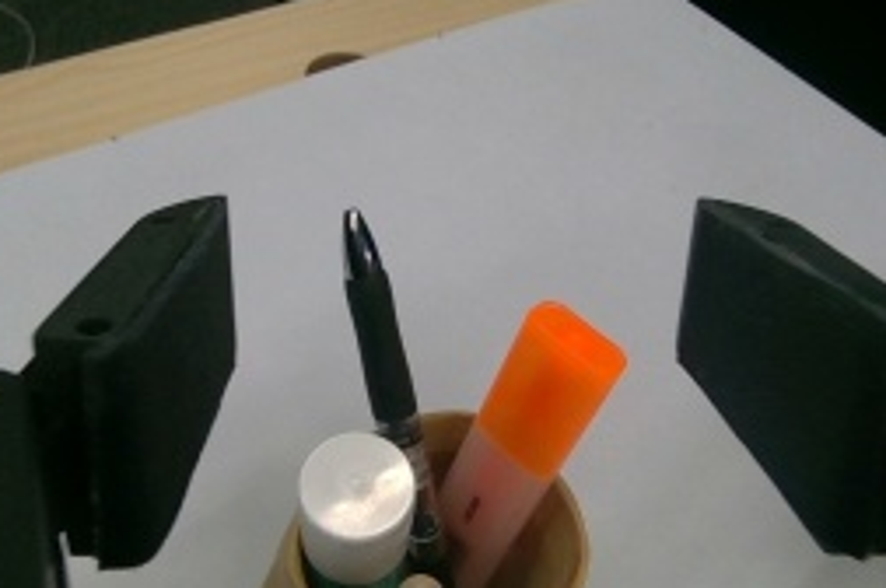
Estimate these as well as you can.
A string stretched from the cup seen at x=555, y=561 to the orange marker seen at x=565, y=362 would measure 6.9 centimeters.
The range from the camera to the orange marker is 16.6 centimeters.
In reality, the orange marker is 2.2 centimeters wide.
